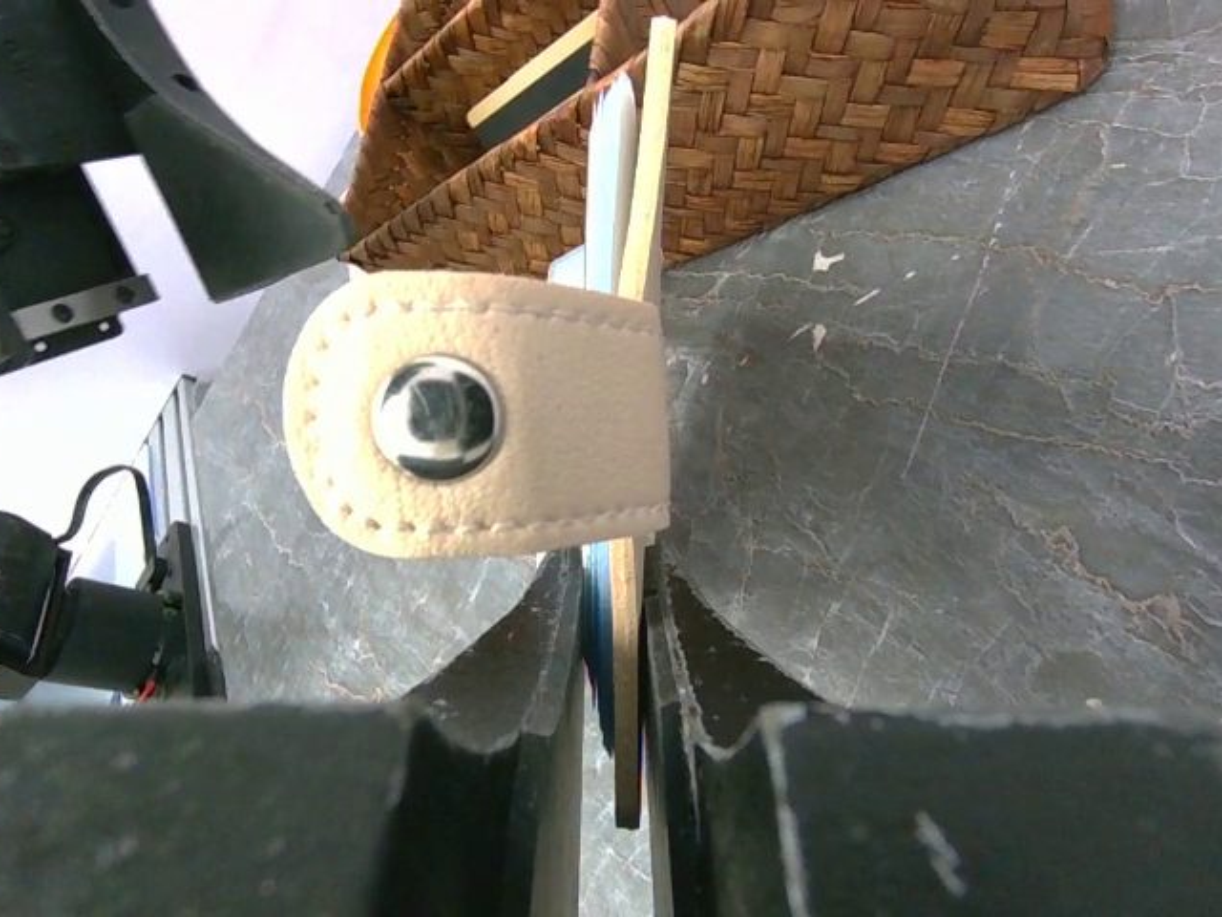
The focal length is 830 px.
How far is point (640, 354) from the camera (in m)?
0.086
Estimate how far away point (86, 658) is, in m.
0.469
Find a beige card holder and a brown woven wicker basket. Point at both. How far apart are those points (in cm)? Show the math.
Beige card holder: at (569, 486), depth: about 8.1 cm
Brown woven wicker basket: at (833, 90), depth: about 21.3 cm
Difference in the image plane: about 11.5 cm
Depth difference = 21.3 - 8.1 = 13.2 cm
Straight-line distance = sqrt(difference in the image plane^2 + depth difference^2) = sqrt(11.5^2 + 13.2^2) = 17.5 cm
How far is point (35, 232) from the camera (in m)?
0.245
